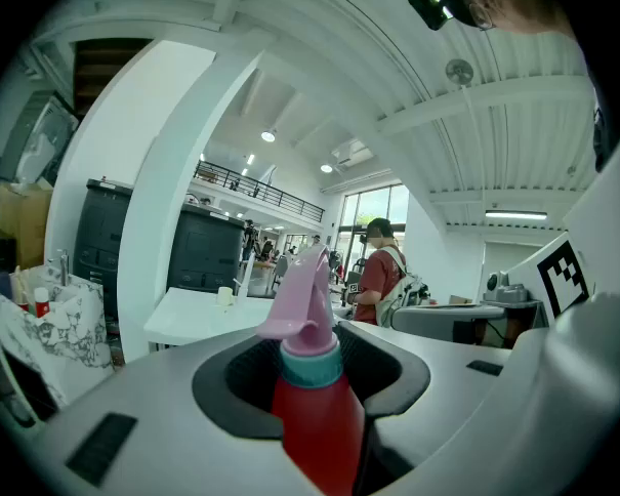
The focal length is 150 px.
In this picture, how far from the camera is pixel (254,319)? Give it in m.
Estimated at 0.789 meters.
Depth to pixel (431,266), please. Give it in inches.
Depth: 153.0 inches.
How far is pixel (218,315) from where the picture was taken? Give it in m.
Roughly 0.704 meters from the viewpoint.
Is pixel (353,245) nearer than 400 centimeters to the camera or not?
no
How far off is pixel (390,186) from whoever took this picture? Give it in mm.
Roughly 5601 millimeters from the viewpoint.
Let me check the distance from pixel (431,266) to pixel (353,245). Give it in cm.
That's roughly 328.3 centimeters.
